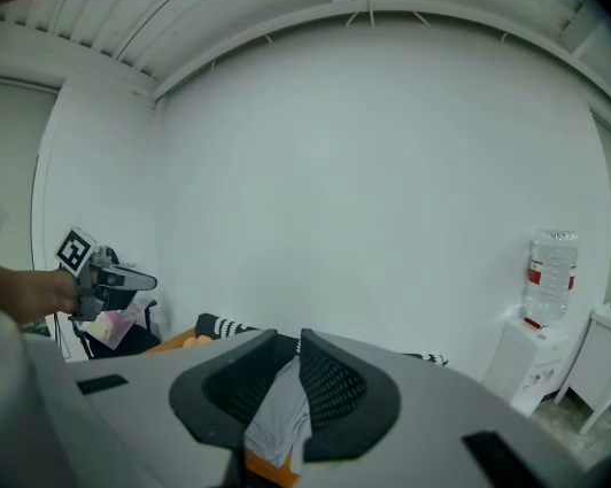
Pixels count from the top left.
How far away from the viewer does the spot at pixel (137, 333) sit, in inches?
approx. 37.3 in
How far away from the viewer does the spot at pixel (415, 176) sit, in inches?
approx. 28.4 in
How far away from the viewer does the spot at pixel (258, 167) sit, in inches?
approx. 37.8 in
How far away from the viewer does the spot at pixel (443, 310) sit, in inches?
approx. 27.8 in
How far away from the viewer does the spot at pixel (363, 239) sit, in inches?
approx. 31.9 in
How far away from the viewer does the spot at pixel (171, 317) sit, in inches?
approx. 51.7 in
